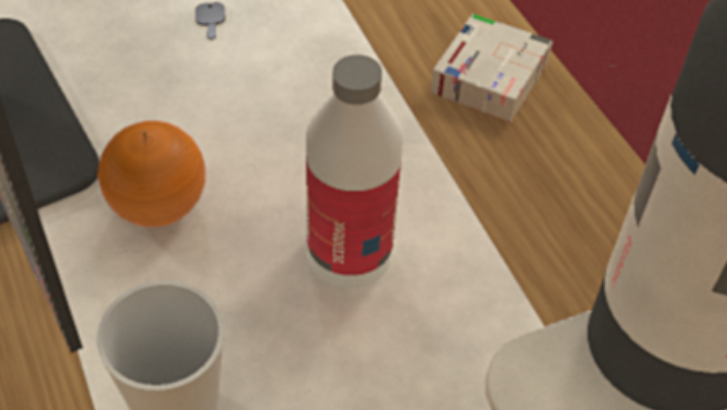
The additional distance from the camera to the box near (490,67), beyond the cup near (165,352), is 18.6 centimetres.
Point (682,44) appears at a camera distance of 222.4 centimetres.
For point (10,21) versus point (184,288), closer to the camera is point (184,288).
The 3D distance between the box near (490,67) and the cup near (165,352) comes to 36.2 centimetres.
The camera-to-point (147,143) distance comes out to 76.1 centimetres.
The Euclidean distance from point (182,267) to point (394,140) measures 20.1 centimetres.
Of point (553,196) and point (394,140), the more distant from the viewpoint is point (553,196).
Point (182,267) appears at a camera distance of 78.6 centimetres.
